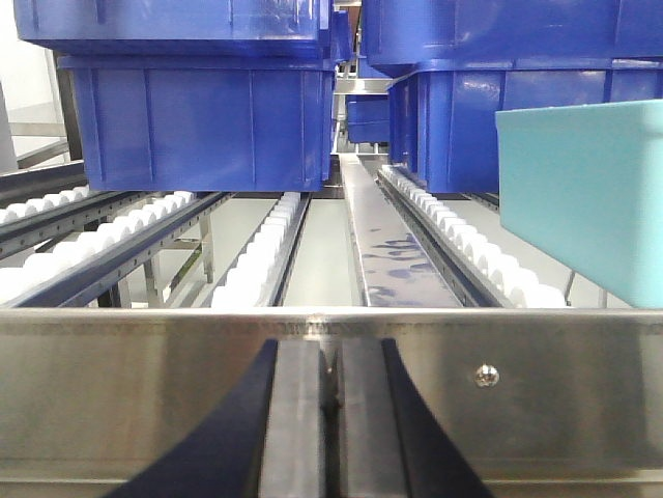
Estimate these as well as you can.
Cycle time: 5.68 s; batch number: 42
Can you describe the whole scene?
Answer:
A low view looks along the lanes of a metal rack lined with white rollers, with a wide steel bar across the front. Stacked blue plastic bins sit further back, and a light teal bin sits at the right. Dark gripper parts reach in from the bottom edge.
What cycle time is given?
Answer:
5.68 s
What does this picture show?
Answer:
It shows a metal flow rack with rows of white rollers, carrying several dark blue plastic bins and a light teal one.
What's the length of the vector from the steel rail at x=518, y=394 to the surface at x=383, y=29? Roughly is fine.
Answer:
62 cm
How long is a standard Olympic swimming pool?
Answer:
50 metres
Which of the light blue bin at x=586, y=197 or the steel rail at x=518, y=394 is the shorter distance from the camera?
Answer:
the steel rail
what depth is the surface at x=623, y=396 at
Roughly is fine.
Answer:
20 cm
